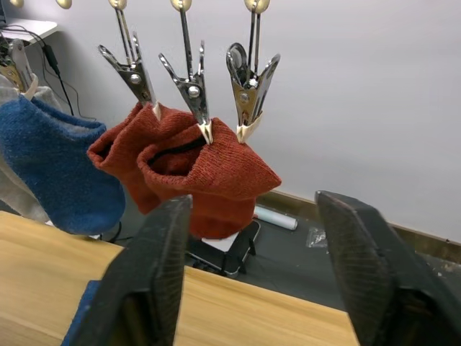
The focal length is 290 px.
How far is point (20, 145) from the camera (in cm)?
25.2
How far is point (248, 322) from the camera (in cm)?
28.1
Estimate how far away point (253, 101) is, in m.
0.22
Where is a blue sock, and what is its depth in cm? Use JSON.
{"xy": [45, 142], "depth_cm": 26.4}
